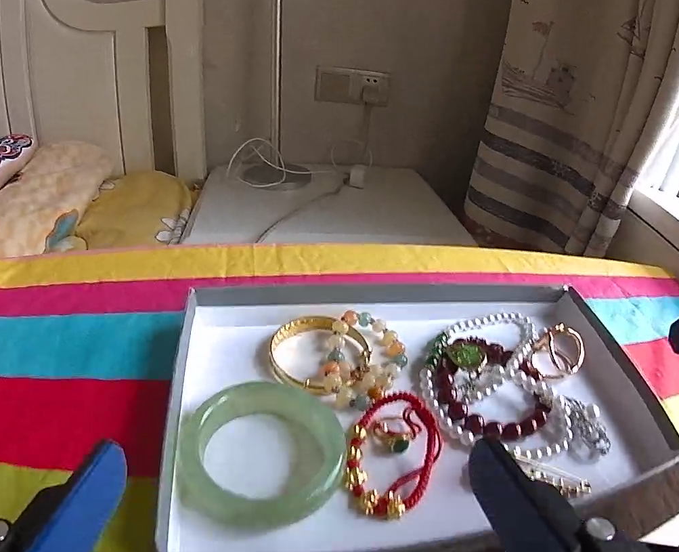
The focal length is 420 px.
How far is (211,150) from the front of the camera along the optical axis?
940mm

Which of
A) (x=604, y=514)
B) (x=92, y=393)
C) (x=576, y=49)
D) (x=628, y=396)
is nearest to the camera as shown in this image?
(x=604, y=514)

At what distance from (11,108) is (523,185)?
1.167m

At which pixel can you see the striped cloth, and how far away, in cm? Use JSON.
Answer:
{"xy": [29, 395], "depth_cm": 19.4}

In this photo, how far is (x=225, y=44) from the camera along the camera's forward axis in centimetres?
81.8

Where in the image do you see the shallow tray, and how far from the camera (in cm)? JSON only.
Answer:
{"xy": [631, 368], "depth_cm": 23.0}

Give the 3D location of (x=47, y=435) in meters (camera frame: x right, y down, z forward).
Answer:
(-0.159, 0.084, 0.175)

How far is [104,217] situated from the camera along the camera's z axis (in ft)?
2.318

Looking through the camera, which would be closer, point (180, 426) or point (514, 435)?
point (180, 426)

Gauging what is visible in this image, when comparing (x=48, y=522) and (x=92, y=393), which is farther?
(x=92, y=393)

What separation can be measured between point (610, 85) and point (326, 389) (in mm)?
723

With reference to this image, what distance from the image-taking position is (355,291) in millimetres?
272

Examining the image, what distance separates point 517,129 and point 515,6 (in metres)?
0.268

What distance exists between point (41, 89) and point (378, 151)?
2.782ft

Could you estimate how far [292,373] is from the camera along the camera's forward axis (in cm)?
23.5

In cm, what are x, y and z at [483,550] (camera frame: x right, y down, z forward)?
(7.1, 12.3, 15.4)

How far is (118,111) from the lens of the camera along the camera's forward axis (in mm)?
818

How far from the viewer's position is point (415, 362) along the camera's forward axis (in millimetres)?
252

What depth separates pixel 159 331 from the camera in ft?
0.838
